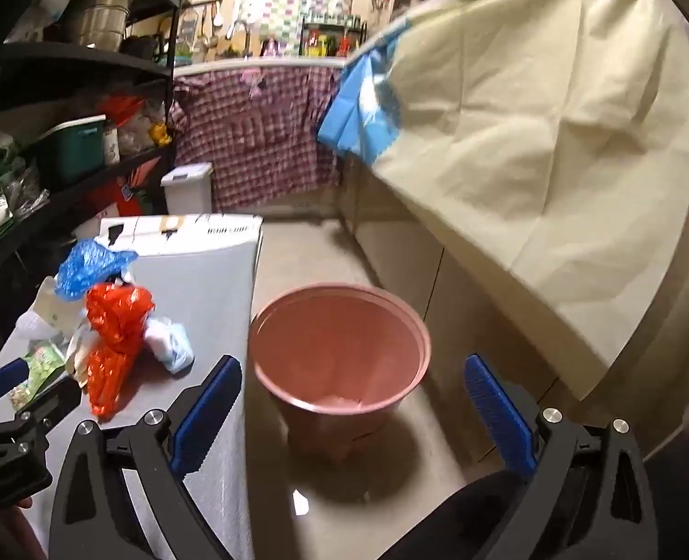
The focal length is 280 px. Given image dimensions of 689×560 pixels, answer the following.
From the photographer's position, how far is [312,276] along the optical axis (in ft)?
3.312

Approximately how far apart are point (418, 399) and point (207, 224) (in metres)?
0.607

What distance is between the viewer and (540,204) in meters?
0.200

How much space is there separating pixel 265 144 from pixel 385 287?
0.870 meters

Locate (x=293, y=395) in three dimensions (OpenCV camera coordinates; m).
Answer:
(-0.098, 0.219, 0.501)

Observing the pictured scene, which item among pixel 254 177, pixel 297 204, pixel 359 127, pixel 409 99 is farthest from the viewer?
pixel 297 204

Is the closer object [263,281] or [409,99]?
[409,99]

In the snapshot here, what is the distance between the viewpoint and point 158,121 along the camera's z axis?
36.33 inches

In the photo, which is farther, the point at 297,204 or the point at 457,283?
the point at 297,204

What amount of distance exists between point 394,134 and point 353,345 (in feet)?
1.409

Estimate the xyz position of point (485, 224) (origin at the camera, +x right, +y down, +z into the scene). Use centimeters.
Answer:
(14.8, -5.9, 26.7)

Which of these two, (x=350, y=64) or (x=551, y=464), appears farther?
(x=350, y=64)

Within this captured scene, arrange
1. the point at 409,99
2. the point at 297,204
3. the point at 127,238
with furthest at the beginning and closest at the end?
the point at 297,204 > the point at 127,238 > the point at 409,99

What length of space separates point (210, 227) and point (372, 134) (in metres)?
0.411

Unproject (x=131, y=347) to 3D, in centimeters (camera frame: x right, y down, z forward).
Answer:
(-21.9, 6.8, 22.3)

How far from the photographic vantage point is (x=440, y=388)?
0.499 meters

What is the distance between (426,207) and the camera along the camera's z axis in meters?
0.382

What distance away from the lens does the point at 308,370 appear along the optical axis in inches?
20.60

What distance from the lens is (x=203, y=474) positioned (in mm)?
165

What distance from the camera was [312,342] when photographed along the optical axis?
50.3cm

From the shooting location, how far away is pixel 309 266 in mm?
1070

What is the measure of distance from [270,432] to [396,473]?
0.867ft

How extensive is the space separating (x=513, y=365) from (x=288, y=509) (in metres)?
0.437
